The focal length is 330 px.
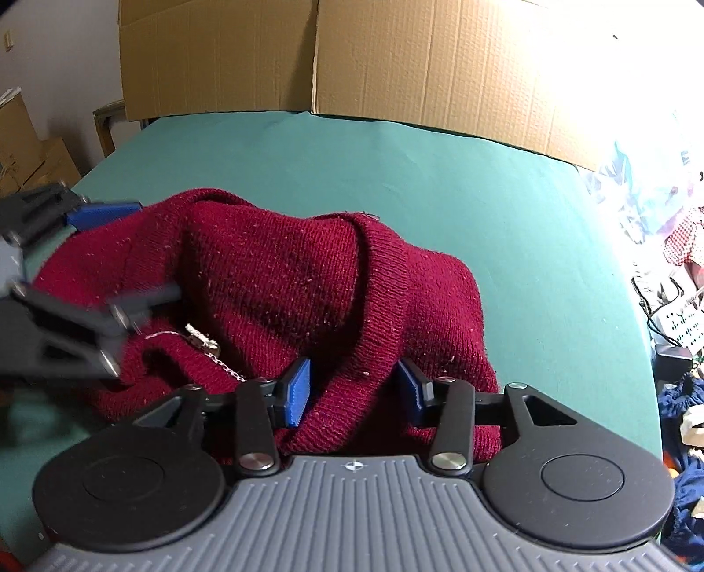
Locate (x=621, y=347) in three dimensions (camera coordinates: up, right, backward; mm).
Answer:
(-43, 250, -232)

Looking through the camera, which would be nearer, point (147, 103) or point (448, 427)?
point (448, 427)

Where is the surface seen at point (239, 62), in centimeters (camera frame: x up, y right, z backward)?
(35.6, -17.2, -37.6)

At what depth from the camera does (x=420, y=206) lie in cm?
33.9

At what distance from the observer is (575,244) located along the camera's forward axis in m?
0.31

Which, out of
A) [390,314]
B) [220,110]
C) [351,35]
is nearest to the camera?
[390,314]

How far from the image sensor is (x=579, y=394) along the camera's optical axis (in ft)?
0.69

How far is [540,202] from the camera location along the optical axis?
35.7 cm

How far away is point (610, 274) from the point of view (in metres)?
0.29

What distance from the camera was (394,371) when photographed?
4.89 inches

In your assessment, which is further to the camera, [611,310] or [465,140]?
[465,140]

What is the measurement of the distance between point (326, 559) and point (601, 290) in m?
0.35

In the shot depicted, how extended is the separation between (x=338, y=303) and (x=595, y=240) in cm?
36.9

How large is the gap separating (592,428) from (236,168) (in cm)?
44.3

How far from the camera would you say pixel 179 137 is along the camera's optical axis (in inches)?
18.25

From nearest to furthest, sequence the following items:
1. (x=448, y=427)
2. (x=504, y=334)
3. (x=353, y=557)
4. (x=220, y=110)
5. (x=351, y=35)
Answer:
1. (x=353, y=557)
2. (x=448, y=427)
3. (x=504, y=334)
4. (x=351, y=35)
5. (x=220, y=110)

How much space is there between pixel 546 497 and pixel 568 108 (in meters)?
0.52

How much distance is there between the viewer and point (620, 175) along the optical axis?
0.36 m

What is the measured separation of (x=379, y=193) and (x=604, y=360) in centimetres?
28.6

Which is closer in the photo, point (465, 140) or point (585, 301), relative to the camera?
point (585, 301)

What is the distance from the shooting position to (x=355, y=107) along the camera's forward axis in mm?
431

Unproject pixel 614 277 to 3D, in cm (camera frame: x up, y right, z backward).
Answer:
(2.6, 29.2, -28.5)

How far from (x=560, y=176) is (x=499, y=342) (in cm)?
33.9
